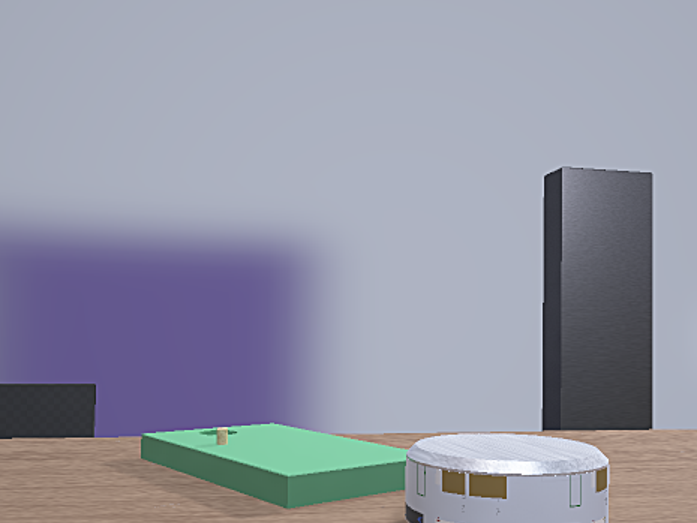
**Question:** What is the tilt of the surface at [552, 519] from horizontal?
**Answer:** Approximately 90 deg.

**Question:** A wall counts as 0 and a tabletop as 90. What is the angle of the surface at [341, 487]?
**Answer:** Approximately 0 deg.

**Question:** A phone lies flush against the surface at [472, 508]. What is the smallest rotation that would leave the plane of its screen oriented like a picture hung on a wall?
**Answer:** Approximately 0 deg.

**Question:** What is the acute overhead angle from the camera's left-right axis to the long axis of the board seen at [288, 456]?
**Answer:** Approximately 53 deg.

